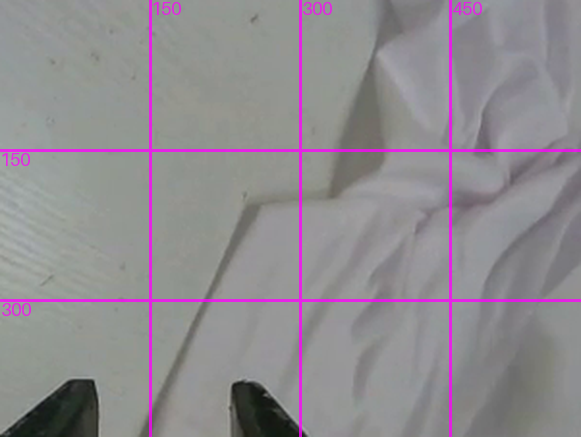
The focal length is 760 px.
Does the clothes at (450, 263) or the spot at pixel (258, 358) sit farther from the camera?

clothes at (450, 263)

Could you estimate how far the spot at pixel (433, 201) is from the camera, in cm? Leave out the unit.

40.6

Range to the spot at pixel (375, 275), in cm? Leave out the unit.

36.2

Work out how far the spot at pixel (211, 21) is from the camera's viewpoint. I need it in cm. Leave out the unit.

26.5

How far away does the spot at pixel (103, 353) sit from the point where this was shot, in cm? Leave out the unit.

23.0

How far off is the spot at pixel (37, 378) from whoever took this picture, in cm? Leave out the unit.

21.0

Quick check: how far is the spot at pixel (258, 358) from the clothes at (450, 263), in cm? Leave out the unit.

17.0

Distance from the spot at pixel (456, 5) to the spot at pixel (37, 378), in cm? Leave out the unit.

29.7

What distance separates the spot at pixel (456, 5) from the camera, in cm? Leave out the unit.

41.2

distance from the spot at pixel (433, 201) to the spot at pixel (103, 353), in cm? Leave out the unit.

22.5

